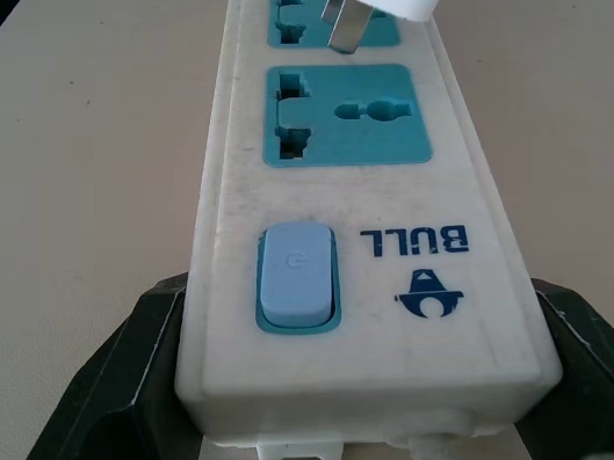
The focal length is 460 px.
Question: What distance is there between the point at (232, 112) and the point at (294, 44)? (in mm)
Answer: 27 millimetres

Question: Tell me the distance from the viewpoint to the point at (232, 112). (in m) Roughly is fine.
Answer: 0.10 metres

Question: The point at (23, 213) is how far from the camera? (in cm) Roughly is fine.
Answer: 13 centimetres

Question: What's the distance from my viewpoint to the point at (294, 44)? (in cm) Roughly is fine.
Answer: 11 centimetres

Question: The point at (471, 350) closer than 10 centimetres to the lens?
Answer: Yes

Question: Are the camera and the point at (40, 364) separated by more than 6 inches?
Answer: No

